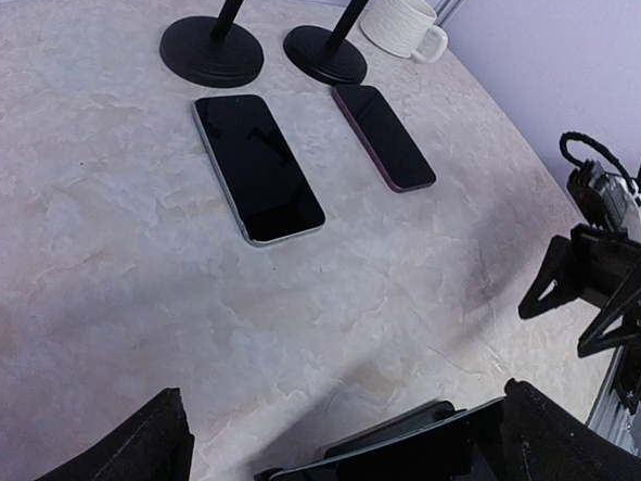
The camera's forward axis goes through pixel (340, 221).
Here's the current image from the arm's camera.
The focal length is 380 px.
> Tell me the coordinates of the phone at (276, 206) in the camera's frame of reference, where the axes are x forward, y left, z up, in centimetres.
[29.0, 4.9, 1.1]
